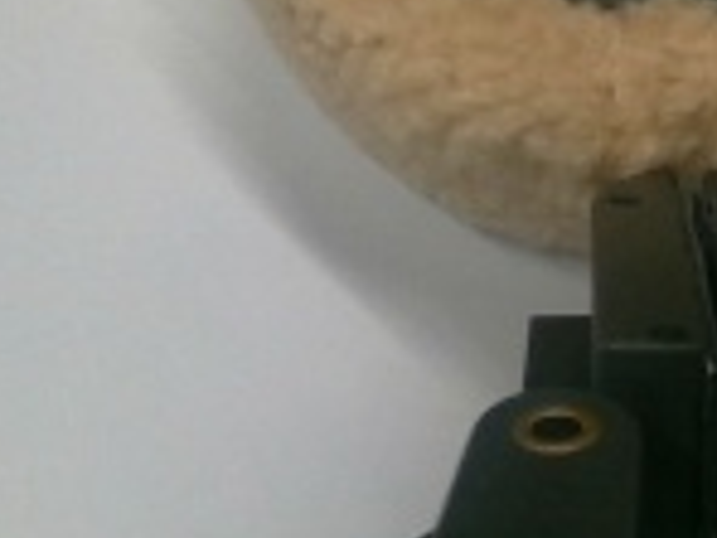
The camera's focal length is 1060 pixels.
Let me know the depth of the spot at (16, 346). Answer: I'd estimate 5.6 in.
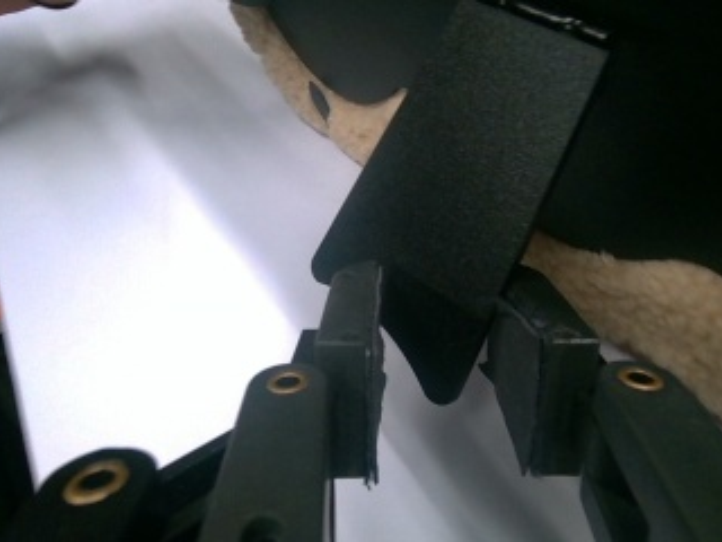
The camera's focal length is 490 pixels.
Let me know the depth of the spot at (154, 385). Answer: I'd estimate 5.8 in.
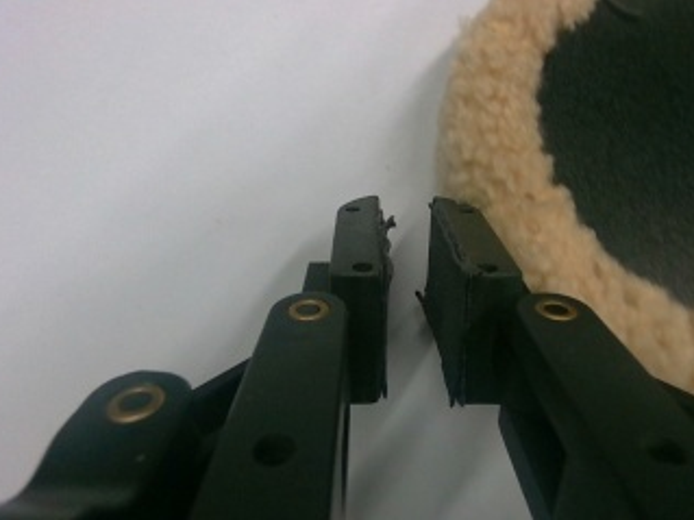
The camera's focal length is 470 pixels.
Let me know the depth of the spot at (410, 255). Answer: I'd estimate 4.2 in.
